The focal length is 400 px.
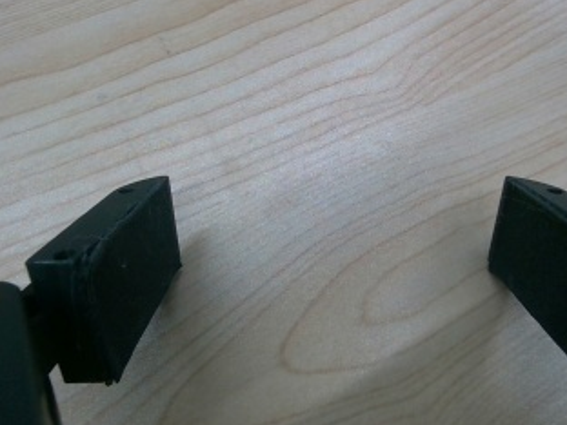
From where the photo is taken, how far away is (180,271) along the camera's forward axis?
0.334ft

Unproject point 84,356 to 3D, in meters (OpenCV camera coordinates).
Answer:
(-0.032, 0.023, 0.065)

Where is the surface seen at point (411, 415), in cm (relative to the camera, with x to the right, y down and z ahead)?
(2.9, 4.5, 8.5)

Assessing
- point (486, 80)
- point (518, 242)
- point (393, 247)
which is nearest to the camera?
point (518, 242)

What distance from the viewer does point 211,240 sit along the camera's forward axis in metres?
0.105

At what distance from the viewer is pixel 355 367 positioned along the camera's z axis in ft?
0.295

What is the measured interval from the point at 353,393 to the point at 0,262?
0.093 m

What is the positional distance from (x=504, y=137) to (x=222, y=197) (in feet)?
0.278

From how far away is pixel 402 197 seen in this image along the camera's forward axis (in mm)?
107

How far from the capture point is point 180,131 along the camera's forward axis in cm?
11.9

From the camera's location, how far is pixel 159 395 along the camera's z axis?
90mm

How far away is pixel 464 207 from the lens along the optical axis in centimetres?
10.5

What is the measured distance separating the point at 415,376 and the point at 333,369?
1.9 cm

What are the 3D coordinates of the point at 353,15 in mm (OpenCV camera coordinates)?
(24, -69, 135)

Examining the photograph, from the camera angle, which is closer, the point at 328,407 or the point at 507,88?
the point at 328,407

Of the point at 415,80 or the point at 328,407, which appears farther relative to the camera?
the point at 415,80

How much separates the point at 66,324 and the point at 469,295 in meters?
0.086

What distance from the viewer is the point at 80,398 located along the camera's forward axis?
0.297 ft

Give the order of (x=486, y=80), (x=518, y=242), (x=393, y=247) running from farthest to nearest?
(x=486, y=80)
(x=393, y=247)
(x=518, y=242)

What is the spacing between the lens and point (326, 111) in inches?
4.71

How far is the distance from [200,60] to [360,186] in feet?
0.219
